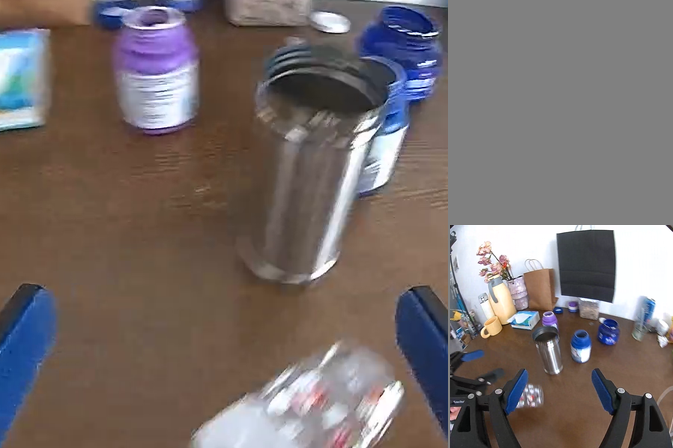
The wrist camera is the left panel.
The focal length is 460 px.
Input: I'm curious how wide the steel cup at [306, 165] is. I need it in inches. A rough figure will do.
Output: 2 in
Input: what is distance of the brown table at [78, 225] to the camera
I need it in inches. A rough figure will do.
Output: 13 in
Input: How far from the steel cup at [306, 165] is the brown table at [78, 225] in inches? A rough figure will do.
Output: 7 in
